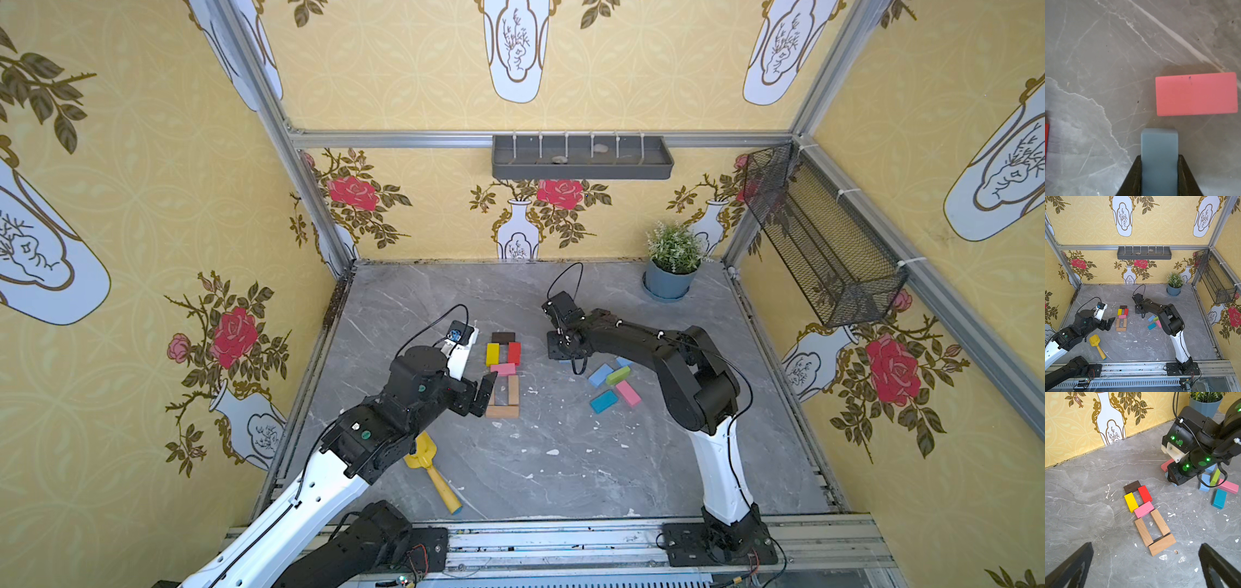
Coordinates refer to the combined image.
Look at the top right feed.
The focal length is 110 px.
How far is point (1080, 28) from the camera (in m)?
0.101
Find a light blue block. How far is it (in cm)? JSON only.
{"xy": [1159, 140], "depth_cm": 8.3}
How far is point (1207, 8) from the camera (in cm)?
9.7
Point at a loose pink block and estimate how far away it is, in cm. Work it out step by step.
Pixel: (1197, 94)
Endpoints: (1156, 96), (1237, 92)
Size in pixels = √((1237 − 1156)² + (96 − 92)²) = 81 px
Actual size ≈ 5.9 cm
Distance from the camera = focal length × actual size ÷ size in pixels = 110 × 5.9 ÷ 81 = 8.0 cm
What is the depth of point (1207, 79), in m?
0.081
